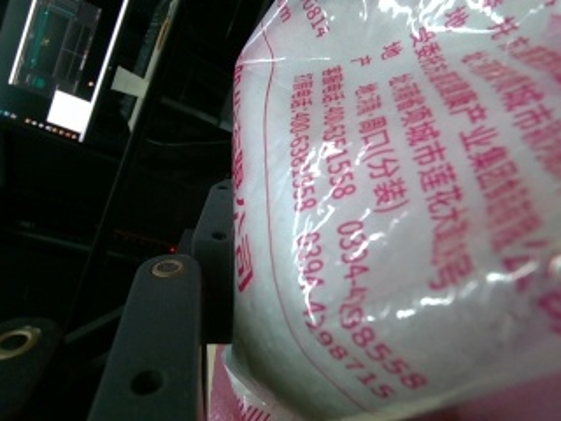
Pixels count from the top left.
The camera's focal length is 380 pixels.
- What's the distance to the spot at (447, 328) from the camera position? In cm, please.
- 4.5 cm
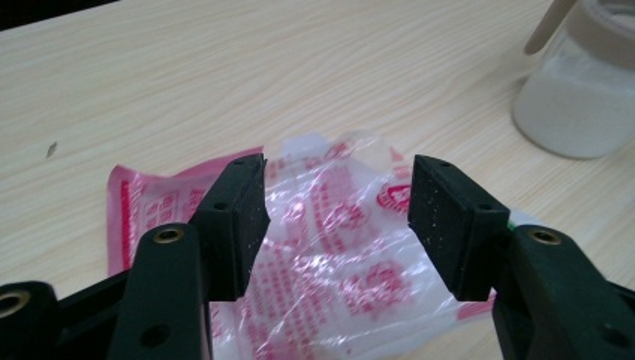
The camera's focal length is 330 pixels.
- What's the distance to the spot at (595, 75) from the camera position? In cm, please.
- 19.9 cm
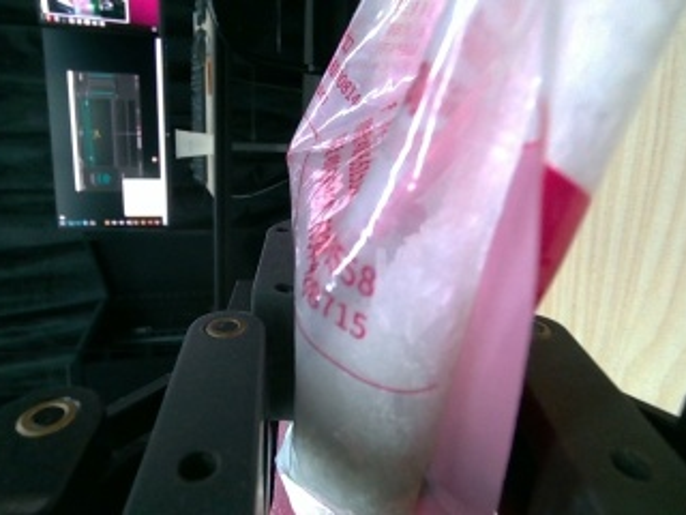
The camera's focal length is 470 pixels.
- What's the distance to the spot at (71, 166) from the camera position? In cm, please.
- 179.7 cm
